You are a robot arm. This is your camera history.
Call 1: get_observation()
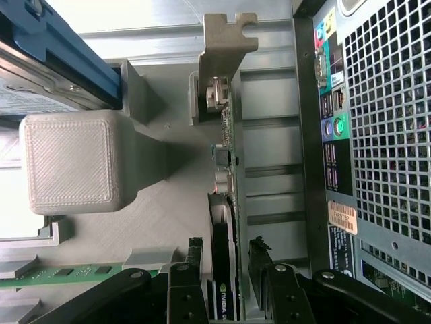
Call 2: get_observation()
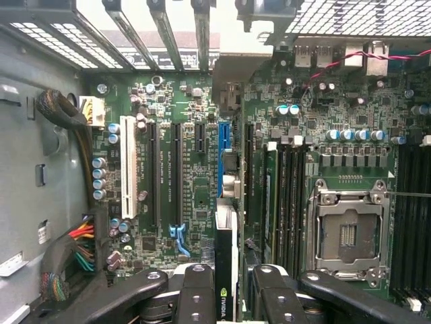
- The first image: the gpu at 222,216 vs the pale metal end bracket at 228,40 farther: gpu
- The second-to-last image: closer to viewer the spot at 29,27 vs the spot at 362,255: spot at 29,27
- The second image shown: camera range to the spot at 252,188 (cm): 24
